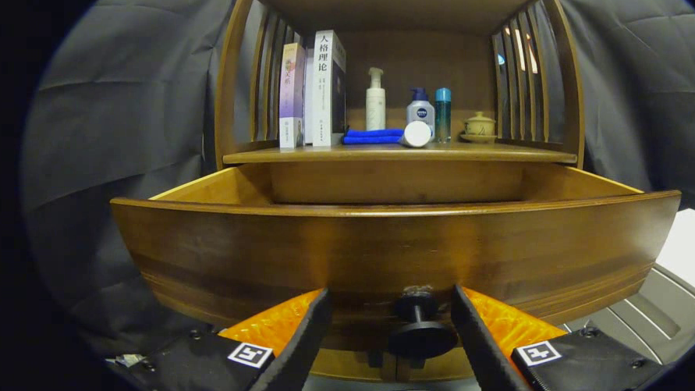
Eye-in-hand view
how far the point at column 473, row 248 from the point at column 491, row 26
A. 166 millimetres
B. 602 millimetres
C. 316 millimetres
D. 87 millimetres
B. 602 millimetres
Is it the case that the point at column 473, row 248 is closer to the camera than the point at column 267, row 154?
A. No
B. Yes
B. Yes
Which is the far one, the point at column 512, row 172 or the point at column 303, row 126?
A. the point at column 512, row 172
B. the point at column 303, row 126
B. the point at column 303, row 126
